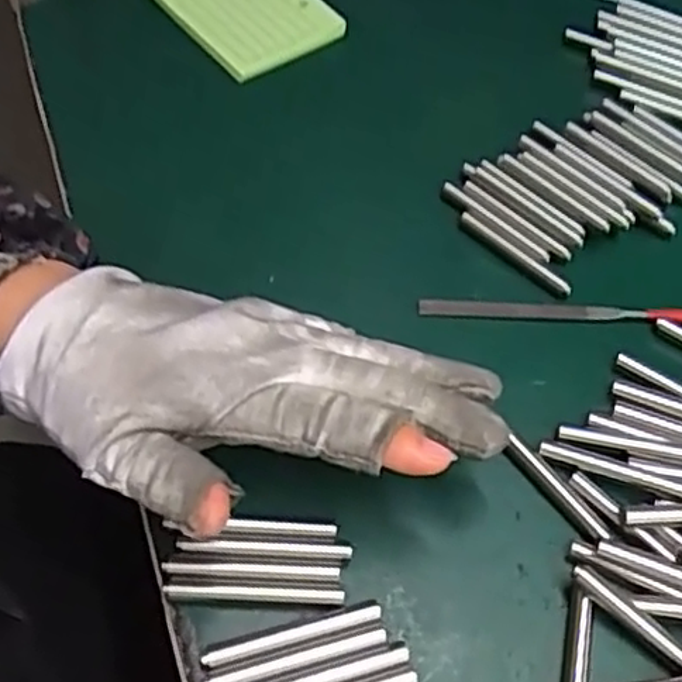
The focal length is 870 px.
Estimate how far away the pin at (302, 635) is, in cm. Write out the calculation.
Opposite edges: (199, 660), (380, 609)
Physical size ≈ 6.0 cm
Size in the image = √((380 - 199)² + (660 - 609)²) = 188 px
Distance = focal length · physical size / size in the image = 870 · 6.0 / 188 = 27.8 cm
